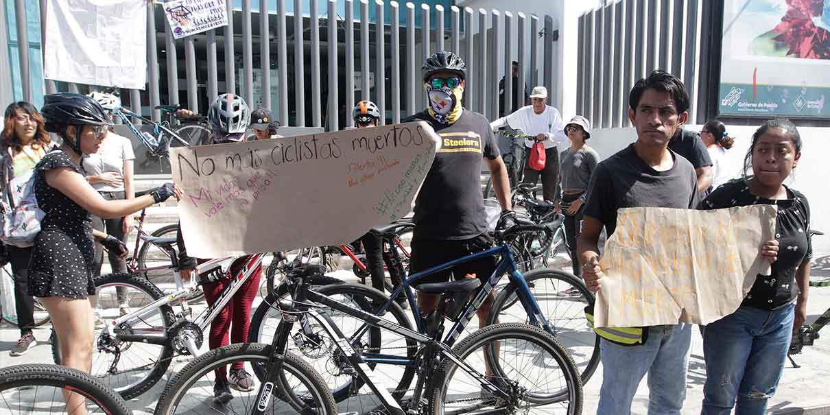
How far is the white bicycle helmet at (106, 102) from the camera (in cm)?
600.4
